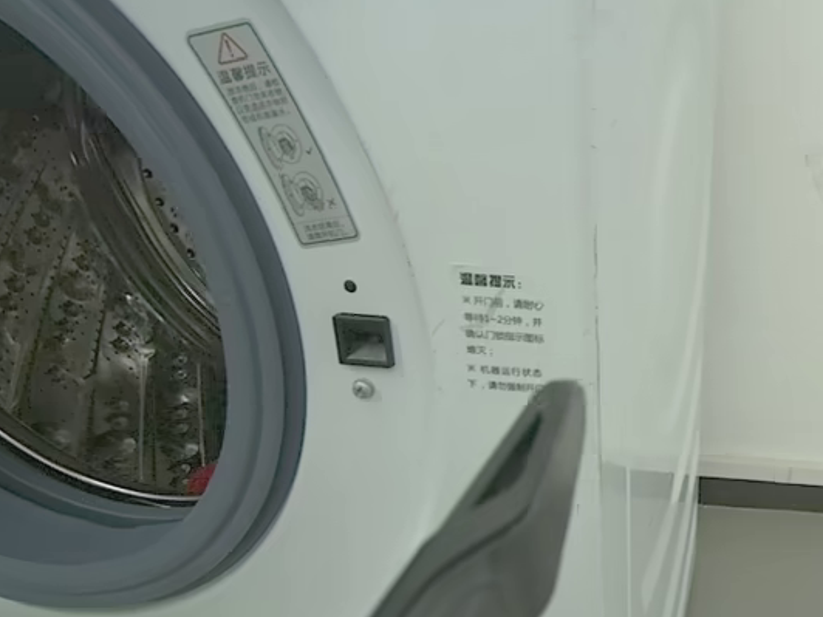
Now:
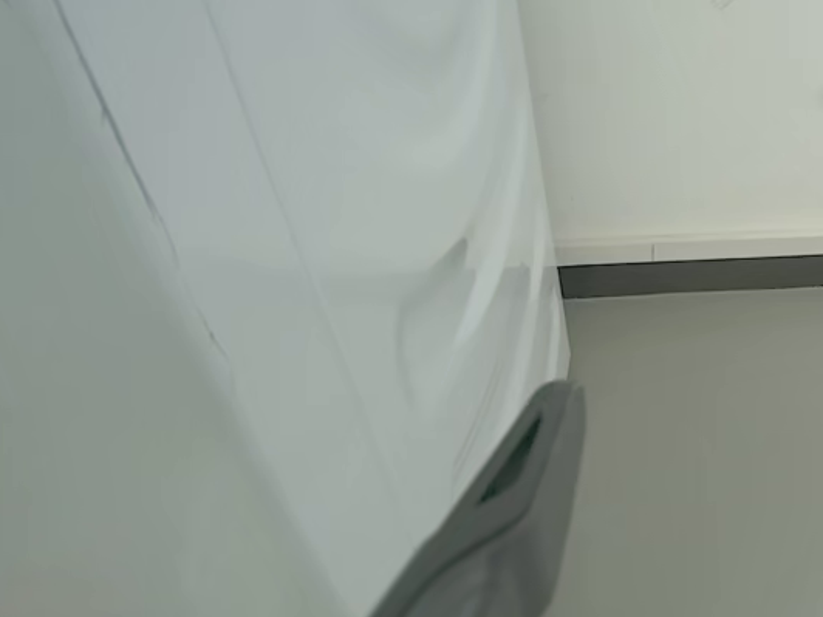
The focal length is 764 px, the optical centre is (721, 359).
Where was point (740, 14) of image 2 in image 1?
out of view
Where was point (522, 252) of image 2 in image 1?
[686, 474]
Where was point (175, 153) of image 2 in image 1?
[612, 465]
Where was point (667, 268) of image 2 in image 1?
[785, 487]
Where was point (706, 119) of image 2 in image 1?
out of view
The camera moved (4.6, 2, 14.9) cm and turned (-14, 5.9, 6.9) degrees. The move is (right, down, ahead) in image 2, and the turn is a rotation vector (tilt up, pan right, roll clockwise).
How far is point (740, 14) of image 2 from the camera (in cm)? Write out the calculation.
Match in image 1: out of view, so can't triangulate
Depth by eye ≈ 72.7 cm
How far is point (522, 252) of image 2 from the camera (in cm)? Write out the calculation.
Match in image 1: (686, 474)
Lens distortion: small
Corrected for the turn = (686, 474) rotated by (14, -5.9, -6.9) degrees = (610, 295)
Disparity in x = 610 - 522 = 88 px
Pixels from centre = 610 - 721 = -111 px
Depth = (focal length × move right - pixels from centre × move ahead) / disparity = (764 × 4.6 - (-111) × 14.9) / 88 = (3514.4 - (-1653.9)) / 88 = 5168.3 / 88 = 58.7 cm
